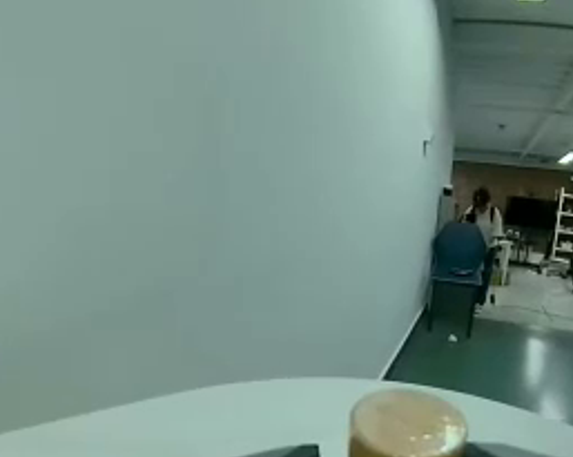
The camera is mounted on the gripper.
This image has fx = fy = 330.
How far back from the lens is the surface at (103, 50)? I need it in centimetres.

32.7 centimetres.

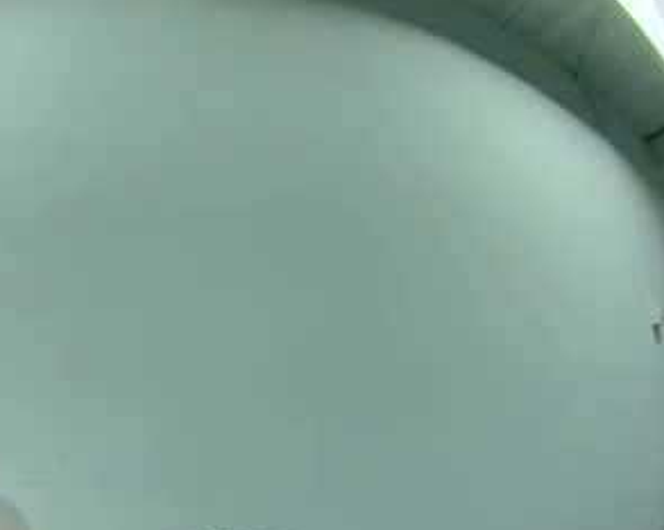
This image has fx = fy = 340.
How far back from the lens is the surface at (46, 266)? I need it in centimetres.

44.0 centimetres.

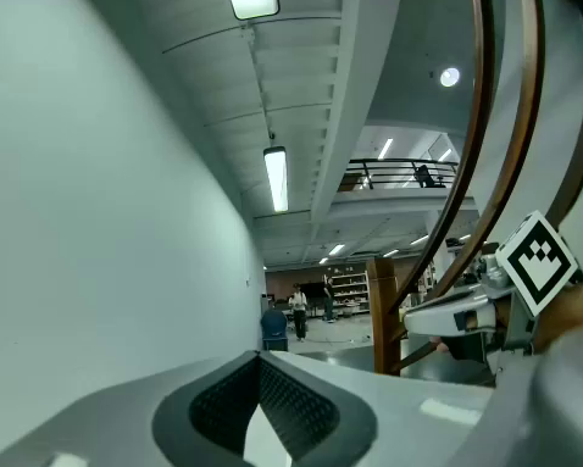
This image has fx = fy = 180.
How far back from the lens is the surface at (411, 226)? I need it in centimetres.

495.2 centimetres.

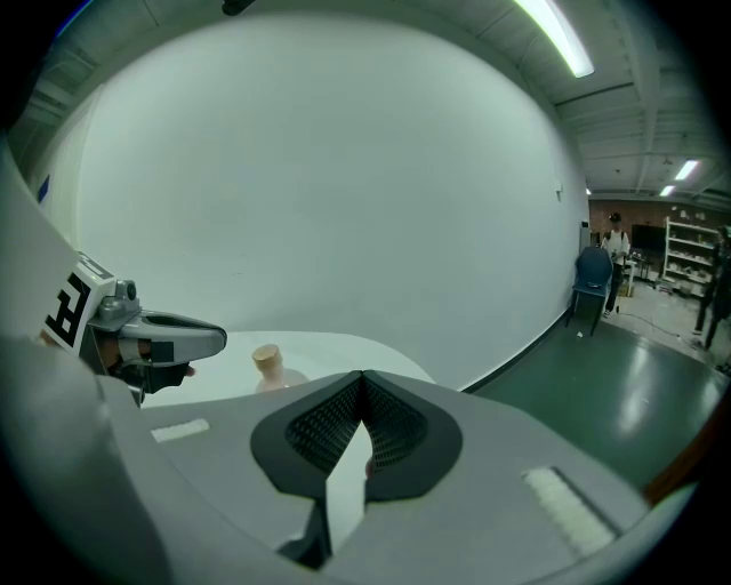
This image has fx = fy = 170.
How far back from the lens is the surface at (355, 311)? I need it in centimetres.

54.1 centimetres.

